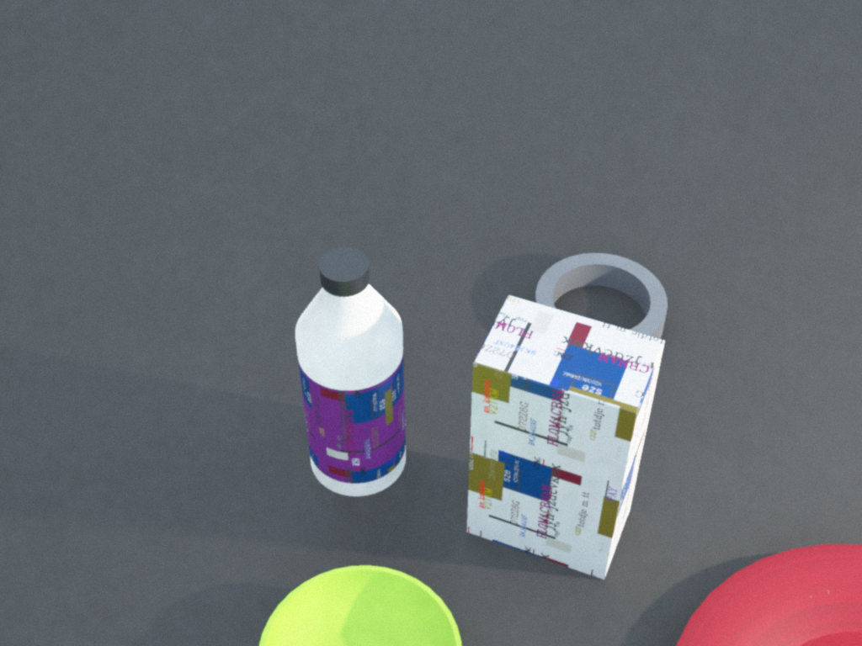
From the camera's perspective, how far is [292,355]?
3.052 ft

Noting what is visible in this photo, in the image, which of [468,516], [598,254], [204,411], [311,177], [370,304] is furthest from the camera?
[311,177]

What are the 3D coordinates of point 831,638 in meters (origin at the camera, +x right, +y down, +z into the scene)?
(0.252, 0.199, 0.761)

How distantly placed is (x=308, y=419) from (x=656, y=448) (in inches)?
9.95

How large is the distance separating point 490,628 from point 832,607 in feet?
0.718

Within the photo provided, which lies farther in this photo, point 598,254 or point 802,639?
point 598,254

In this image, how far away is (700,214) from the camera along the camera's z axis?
1.041m

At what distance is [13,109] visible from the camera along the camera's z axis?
1144 millimetres

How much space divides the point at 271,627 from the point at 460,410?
0.231 metres

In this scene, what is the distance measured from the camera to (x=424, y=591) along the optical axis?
0.752 meters

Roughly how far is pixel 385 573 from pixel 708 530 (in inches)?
8.87

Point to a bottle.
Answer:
[352, 378]

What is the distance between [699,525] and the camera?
0.823 meters

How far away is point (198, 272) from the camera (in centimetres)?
99.3

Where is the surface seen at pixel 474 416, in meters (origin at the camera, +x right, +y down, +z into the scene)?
(0.026, 0.056, 0.727)

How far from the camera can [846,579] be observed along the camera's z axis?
2.555ft

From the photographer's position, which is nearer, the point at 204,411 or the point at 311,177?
the point at 204,411

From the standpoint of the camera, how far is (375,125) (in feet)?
3.696
